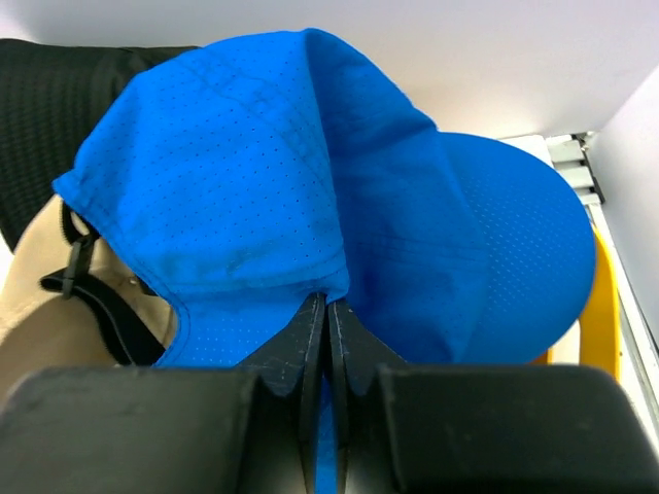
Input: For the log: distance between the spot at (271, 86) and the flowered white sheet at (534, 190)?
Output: I can't tell, because I don't see any flowered white sheet.
Input: Estimate the camera's range to the spot at (123, 161).
Output: 0.144 m.
Input: Which has the larger depth value, the blue cap at (257, 174) or the spot at (200, 19)?
Output: The spot at (200, 19).
Input: Determine the distance from the spot at (304, 73) to the spot at (638, 350).
Output: 0.362 m.
